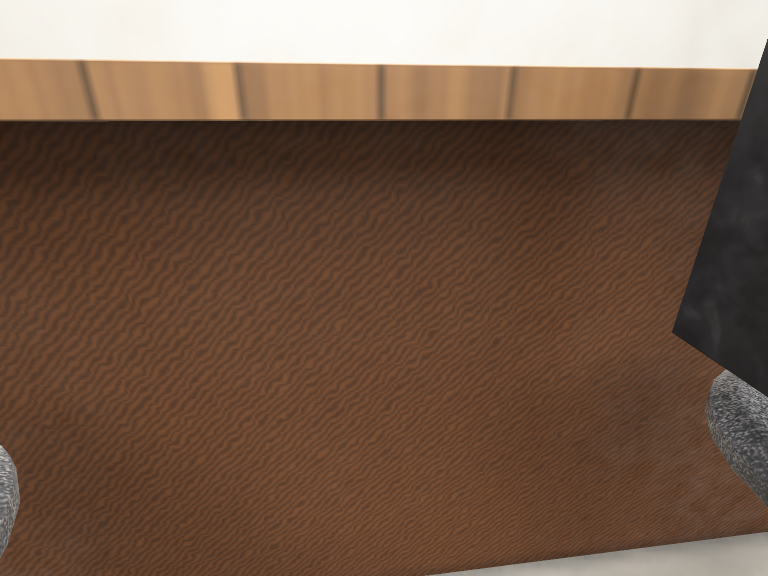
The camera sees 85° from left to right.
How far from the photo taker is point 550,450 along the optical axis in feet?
2.67

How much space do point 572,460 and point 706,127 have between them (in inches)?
24.52

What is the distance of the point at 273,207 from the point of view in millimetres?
559

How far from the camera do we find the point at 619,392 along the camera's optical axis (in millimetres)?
774

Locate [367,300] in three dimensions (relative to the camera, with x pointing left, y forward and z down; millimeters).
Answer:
(25, 633, 19)

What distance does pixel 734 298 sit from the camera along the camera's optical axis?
1.299 ft

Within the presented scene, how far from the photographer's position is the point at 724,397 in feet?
1.52

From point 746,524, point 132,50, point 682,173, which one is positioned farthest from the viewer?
point 132,50

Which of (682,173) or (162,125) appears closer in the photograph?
(162,125)

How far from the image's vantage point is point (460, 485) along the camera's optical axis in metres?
0.82

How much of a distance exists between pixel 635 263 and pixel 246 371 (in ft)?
2.09

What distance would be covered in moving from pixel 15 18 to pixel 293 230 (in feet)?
6.02

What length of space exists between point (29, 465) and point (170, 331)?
1.145 ft

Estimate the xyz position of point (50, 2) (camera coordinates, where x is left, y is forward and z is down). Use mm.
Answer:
(1235, 1553, -1057)

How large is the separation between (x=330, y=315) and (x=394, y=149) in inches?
10.13

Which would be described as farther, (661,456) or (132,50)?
(132,50)

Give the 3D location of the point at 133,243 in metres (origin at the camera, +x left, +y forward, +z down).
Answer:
(0.332, 0.556, -0.059)

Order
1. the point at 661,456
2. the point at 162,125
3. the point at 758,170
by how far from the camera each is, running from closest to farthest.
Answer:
the point at 758,170 → the point at 162,125 → the point at 661,456

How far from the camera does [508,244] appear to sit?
624mm

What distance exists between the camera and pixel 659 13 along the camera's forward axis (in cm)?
182.5

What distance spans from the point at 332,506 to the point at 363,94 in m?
0.73

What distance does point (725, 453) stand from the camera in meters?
0.42

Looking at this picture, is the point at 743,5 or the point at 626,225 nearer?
the point at 626,225
